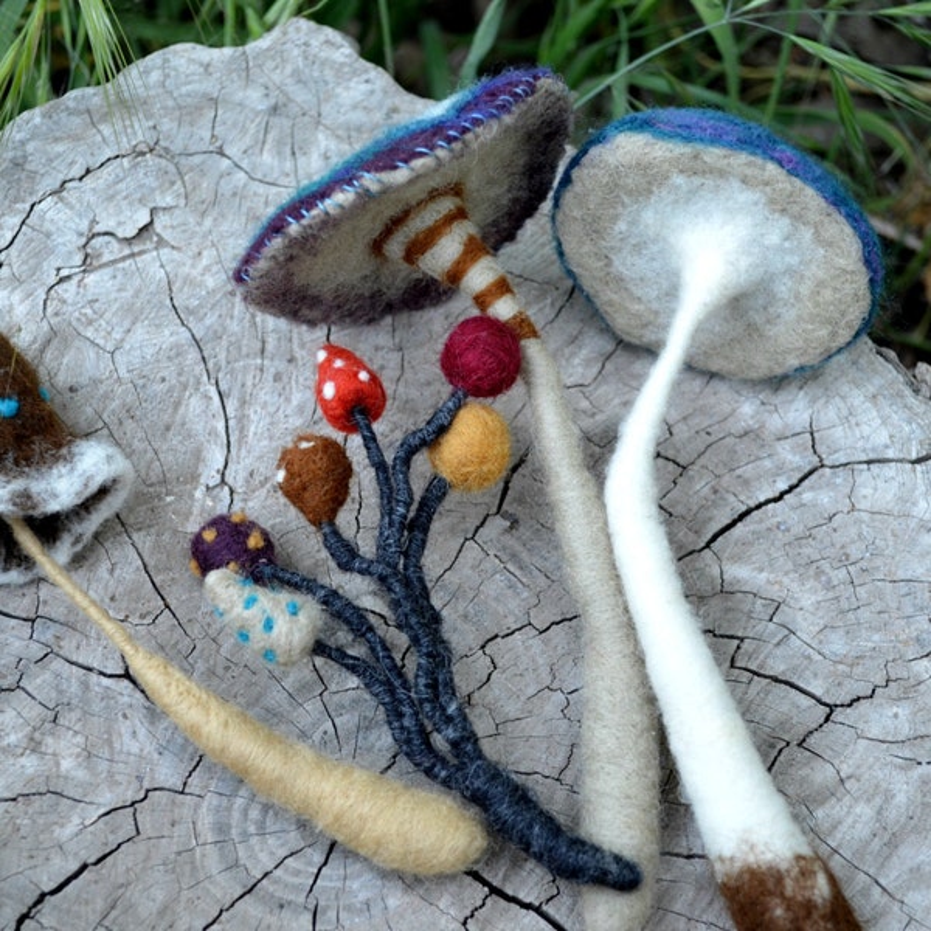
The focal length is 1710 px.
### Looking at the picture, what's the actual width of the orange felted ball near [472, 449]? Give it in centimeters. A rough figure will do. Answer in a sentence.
The orange felted ball near [472, 449] measures 2 cm across.

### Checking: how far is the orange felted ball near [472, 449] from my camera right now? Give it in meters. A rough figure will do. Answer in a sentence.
From the viewpoint of this photo, the orange felted ball near [472, 449] is 0.40 m away.

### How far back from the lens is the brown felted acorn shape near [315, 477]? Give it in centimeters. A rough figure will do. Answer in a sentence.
In camera coordinates, the brown felted acorn shape near [315, 477] has a depth of 40 cm.

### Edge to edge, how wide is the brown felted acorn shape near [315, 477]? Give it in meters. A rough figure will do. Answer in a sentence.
Measured across, the brown felted acorn shape near [315, 477] comes to 0.02 m.

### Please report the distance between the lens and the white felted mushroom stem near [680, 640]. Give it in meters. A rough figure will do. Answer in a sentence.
The white felted mushroom stem near [680, 640] is at a depth of 0.39 m.

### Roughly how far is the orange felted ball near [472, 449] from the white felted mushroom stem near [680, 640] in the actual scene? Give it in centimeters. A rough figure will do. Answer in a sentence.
In the real scene, the orange felted ball near [472, 449] and the white felted mushroom stem near [680, 640] are separated by 7 cm, point to point.

